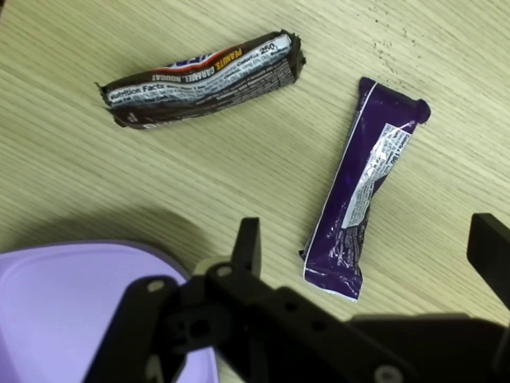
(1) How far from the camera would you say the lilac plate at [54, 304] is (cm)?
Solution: 29.8 centimeters
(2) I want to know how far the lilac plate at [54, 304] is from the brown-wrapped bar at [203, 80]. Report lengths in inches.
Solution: 8.3 inches
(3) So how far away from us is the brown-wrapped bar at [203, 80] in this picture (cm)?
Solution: 23.5 centimeters
